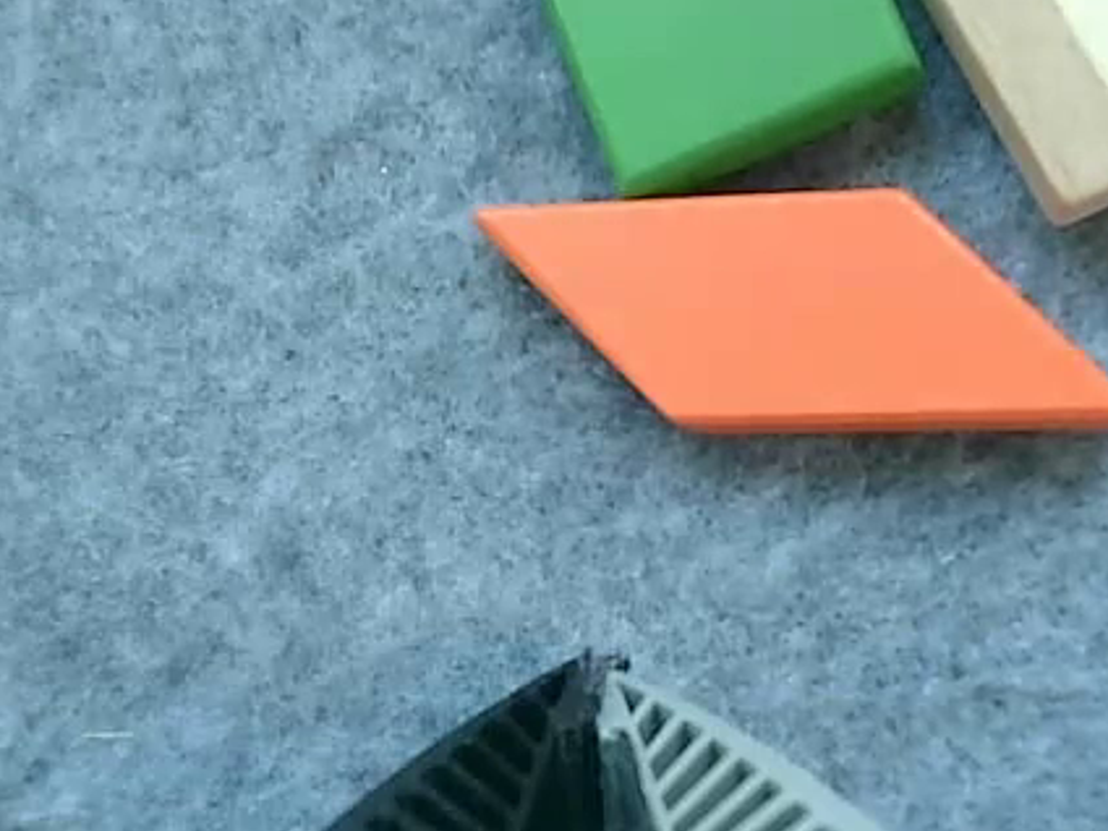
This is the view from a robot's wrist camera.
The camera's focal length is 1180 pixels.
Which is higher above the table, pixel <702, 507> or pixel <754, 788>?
Pixel <754, 788>
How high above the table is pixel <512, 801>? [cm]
About 2.7 cm
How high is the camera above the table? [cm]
About 13.4 cm
